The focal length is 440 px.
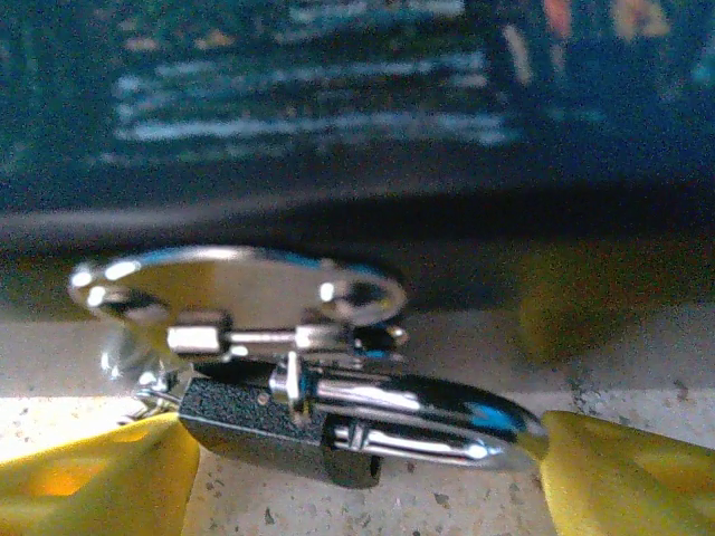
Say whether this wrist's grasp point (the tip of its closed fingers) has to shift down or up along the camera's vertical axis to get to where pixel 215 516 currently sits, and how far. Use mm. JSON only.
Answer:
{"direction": "down", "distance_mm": 19}

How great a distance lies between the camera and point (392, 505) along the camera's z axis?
0.09 meters

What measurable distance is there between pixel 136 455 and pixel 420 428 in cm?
4.7

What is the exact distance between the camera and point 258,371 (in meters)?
0.07

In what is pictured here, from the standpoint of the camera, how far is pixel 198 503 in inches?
3.82

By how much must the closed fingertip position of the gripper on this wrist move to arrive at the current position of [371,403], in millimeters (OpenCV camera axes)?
(0, -15, -27)

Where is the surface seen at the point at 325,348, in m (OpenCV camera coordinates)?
(-0.005, 0.010, 0.060)

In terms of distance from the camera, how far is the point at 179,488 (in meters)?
0.08

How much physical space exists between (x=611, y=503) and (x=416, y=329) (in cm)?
4.0

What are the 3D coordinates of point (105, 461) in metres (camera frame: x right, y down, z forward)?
(-0.042, 0.031, 0.071)

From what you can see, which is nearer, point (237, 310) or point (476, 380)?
point (237, 310)

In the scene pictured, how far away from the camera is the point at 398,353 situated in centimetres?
6.9

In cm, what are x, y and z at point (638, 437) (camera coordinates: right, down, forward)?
(4.9, 2.9, 7.5)

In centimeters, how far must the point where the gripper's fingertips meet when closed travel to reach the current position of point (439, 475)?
1.9

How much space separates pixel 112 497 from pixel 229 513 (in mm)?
39

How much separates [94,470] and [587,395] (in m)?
0.10

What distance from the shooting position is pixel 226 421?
0.248ft

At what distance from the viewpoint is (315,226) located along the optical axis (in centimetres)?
4.5

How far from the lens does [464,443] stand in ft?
0.24

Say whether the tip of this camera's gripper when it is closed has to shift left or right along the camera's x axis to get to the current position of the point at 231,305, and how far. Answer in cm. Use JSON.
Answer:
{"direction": "left", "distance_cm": 1.8}

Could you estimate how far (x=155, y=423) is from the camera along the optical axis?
84 millimetres

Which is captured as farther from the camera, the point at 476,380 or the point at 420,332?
the point at 476,380
